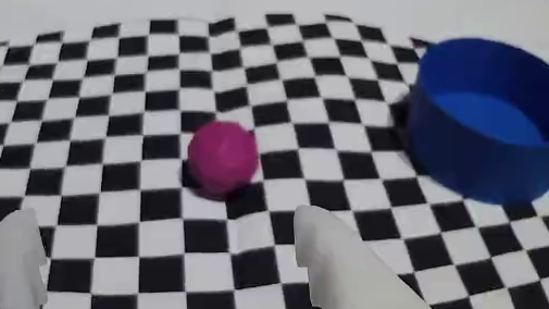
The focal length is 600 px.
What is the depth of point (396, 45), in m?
0.392
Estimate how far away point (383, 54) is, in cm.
38.0
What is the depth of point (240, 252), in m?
0.256
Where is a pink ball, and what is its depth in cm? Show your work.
Position in the image: (222, 157)
Edge pixels: (187, 159), (258, 159)
Span in pixels = 258 - 187 = 71 px
Real span ~ 3.2 cm
Distance from the camera = focal length * real span / span in pixels = 600 * 3.2 / 71 = 27.0 cm
